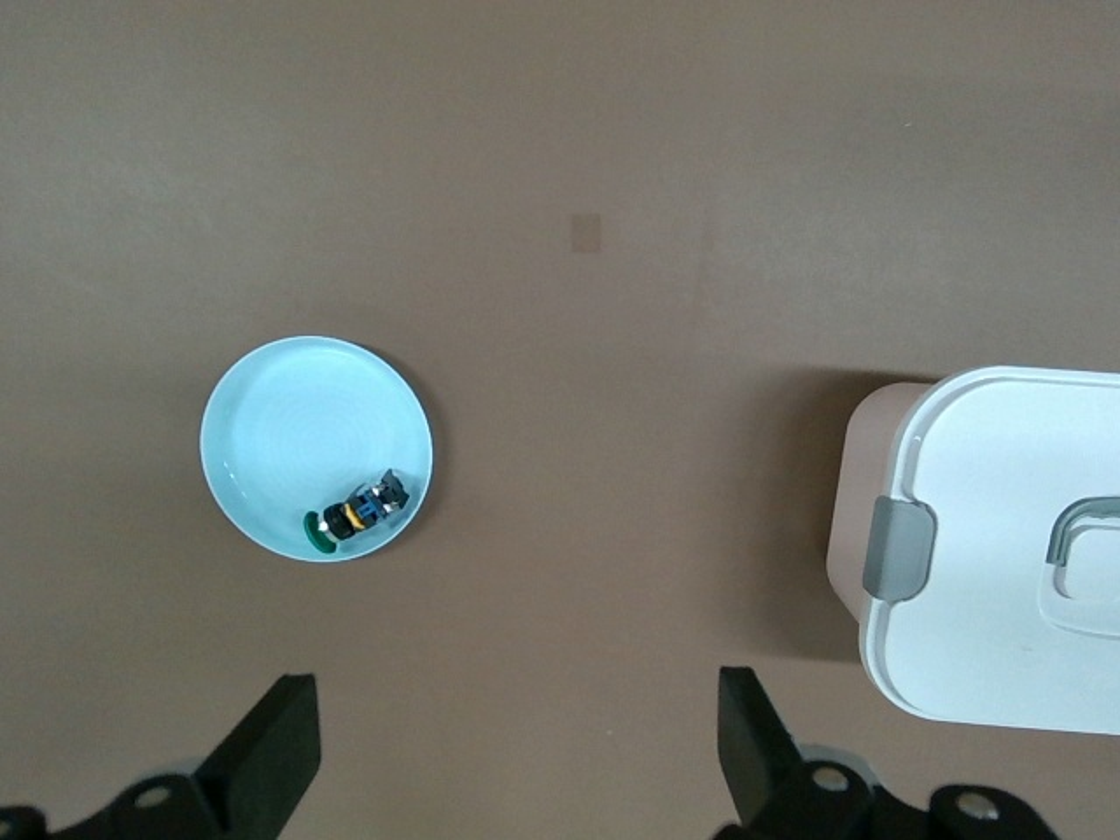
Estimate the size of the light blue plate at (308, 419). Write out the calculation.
Physical span: about 18.6 cm
Edge pixels: (200, 448), (431, 448)
Apparent span = 431 - 200 = 231 px
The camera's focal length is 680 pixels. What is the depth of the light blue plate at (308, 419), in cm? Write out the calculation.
Distance = focal length * physical span / apparent span = 680 * 18.6 / 231 = 54.8 cm
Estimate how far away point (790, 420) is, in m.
0.561
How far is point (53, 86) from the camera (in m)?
0.509
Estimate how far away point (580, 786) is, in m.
0.617
